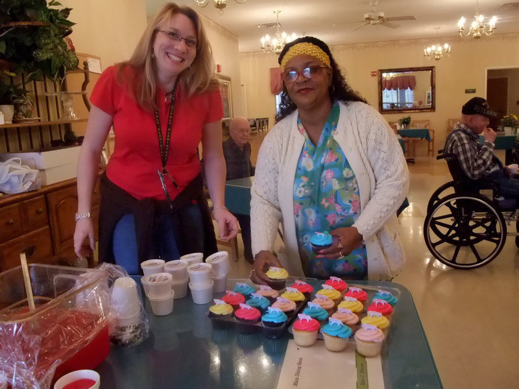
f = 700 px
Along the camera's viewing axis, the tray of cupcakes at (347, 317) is 1.78 metres out.
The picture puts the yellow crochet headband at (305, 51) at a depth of 2.23 metres.
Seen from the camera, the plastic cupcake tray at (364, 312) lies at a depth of 1.85 metres.
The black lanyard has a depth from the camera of 2.26 metres.
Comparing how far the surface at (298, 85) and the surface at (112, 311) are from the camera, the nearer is the surface at (112, 311).
